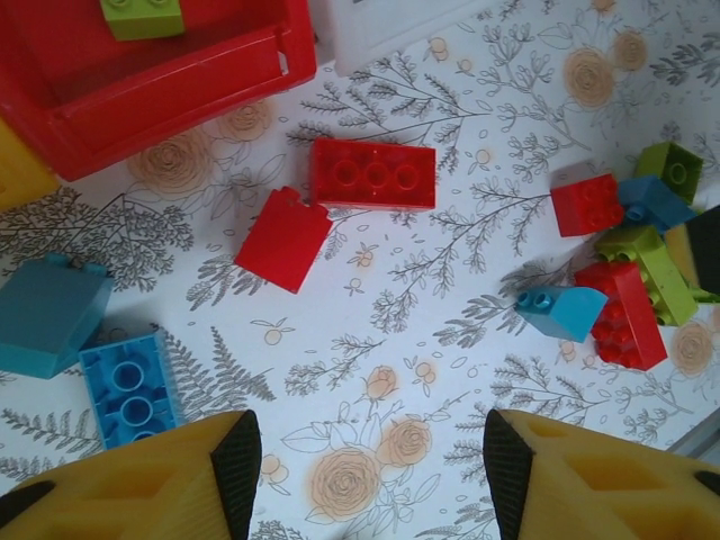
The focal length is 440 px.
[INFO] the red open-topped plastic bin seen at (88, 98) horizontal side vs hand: left
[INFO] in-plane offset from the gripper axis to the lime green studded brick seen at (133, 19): 10.3 cm left, 8.8 cm up
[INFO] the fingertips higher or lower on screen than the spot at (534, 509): higher
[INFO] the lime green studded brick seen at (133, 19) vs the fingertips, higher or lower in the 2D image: higher
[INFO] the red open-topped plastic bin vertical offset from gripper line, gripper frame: 5.9 cm up
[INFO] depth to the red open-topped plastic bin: 16.3 cm
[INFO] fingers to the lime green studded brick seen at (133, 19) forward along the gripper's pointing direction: 14.9 cm
